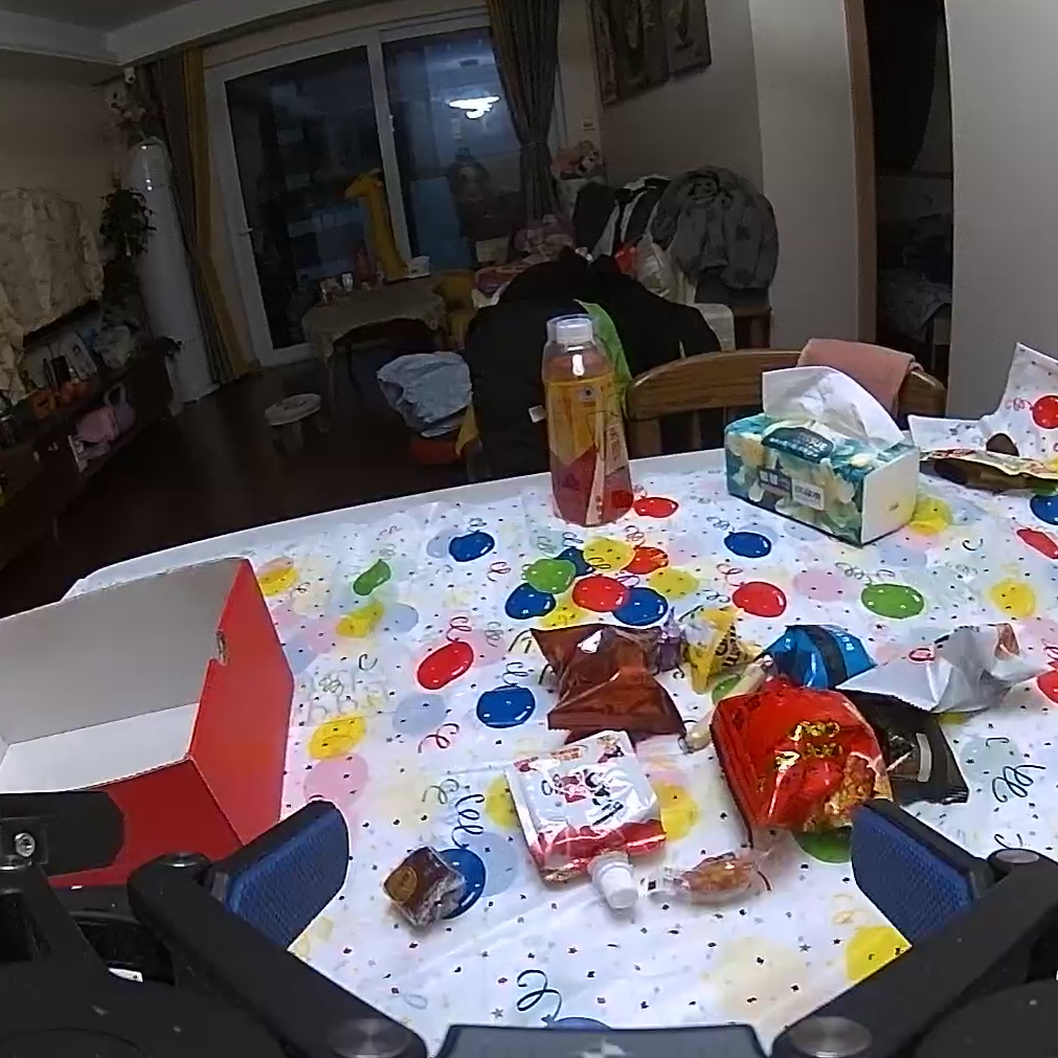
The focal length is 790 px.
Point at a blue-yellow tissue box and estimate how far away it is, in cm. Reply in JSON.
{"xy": [850, 488], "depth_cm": 59.6}
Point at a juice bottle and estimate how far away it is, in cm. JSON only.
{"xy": [583, 403], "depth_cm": 63.6}
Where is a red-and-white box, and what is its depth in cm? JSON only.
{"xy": [152, 691], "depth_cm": 51.6}
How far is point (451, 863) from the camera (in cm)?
39.6
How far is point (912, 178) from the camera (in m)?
3.902
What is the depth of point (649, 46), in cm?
262.9
